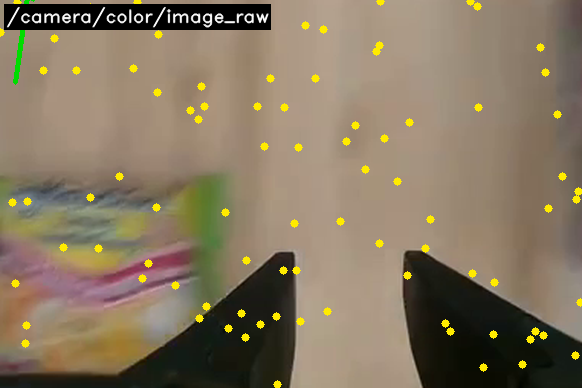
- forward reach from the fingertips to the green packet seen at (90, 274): 12.1 centimeters.
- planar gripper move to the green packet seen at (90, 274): Left 12.0 centimeters / down 7.3 centimeters.
